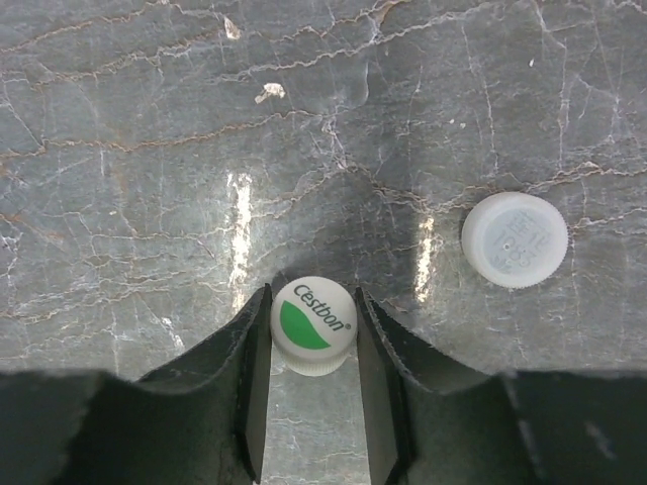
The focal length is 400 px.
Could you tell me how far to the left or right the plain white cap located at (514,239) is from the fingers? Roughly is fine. 7 cm to the right or so.
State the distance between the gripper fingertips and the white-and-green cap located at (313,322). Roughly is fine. Distance is 2 cm.
